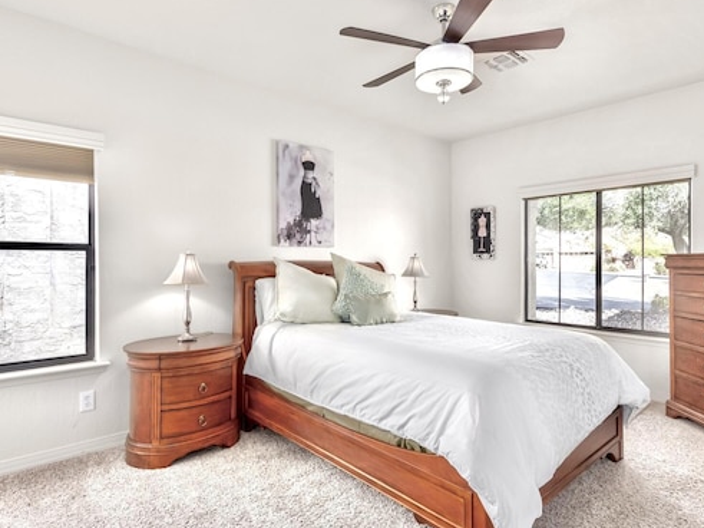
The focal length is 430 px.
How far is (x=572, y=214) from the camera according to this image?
170 inches

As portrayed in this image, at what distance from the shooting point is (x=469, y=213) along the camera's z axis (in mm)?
5063

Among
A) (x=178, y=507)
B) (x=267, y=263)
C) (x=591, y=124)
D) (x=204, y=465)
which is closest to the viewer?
(x=178, y=507)

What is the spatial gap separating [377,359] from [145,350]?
1.39 metres

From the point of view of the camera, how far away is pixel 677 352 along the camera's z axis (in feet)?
10.7

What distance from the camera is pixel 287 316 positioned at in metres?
3.00

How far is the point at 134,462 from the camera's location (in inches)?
99.6

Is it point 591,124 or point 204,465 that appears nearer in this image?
point 204,465

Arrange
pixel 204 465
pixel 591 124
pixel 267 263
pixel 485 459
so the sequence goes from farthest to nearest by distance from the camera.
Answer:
pixel 591 124 > pixel 267 263 > pixel 204 465 > pixel 485 459

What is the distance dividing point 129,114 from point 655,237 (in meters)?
4.37

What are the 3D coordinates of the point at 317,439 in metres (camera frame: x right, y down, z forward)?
(-0.19, 1.00, 2.46)

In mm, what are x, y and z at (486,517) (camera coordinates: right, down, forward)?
(507, 950, 1614)

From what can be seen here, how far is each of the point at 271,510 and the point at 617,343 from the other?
3433 millimetres

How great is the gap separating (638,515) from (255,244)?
9.64 ft

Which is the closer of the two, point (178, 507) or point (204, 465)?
point (178, 507)

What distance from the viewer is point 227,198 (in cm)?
337

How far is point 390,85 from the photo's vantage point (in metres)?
3.53

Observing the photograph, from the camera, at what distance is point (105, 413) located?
282 centimetres

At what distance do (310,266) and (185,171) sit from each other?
47.7 inches

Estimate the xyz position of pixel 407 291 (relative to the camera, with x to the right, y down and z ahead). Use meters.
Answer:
(0.62, 0.31, 4.73)

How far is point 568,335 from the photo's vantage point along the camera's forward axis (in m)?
2.48

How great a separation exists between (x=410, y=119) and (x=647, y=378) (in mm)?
3249
